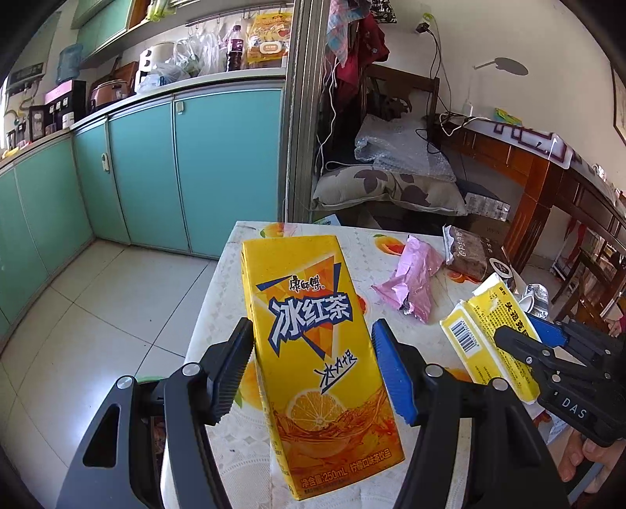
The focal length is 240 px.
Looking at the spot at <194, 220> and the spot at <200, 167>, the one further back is the spot at <194, 220>.
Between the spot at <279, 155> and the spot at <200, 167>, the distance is 301 mm.
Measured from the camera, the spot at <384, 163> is 668 mm away.
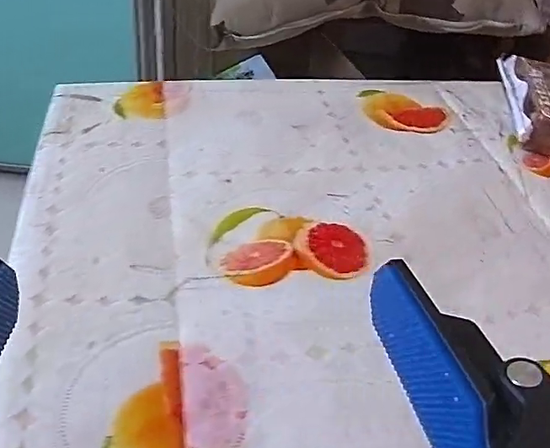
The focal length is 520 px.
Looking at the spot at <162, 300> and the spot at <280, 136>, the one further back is the spot at <280, 136>.
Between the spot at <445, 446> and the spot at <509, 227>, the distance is 243 mm.
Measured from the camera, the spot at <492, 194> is 314 mm away.
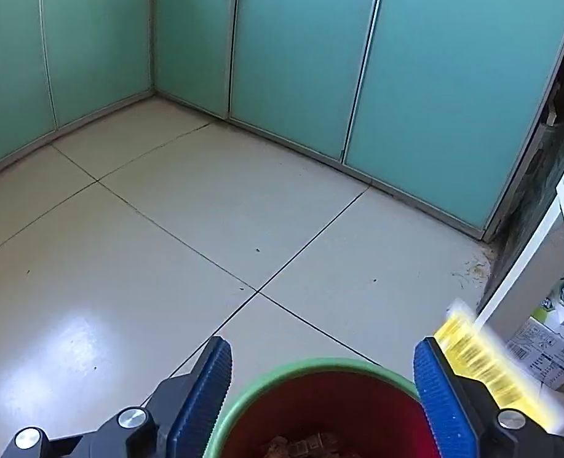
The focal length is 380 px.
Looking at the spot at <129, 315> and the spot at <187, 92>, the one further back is the spot at <187, 92>.
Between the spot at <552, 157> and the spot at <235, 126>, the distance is 941 mm.
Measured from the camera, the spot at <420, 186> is 911 mm away.
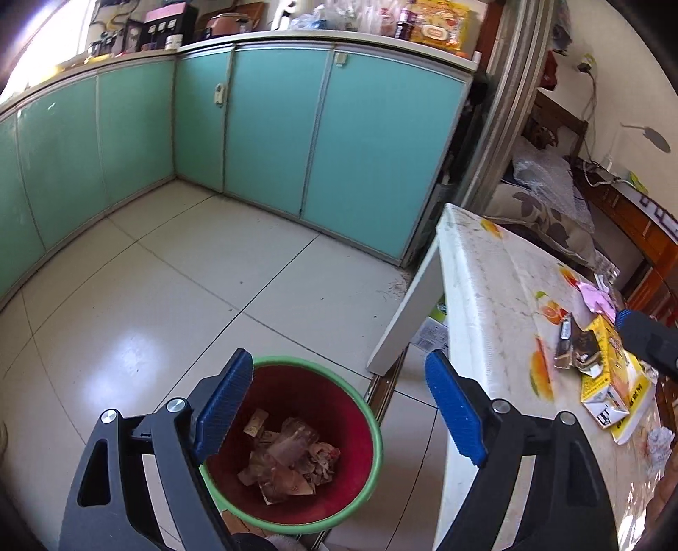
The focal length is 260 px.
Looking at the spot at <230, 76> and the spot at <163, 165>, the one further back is the spot at <163, 165>.
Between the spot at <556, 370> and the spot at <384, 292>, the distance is 699 mm.
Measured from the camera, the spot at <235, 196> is 1067 mm away.
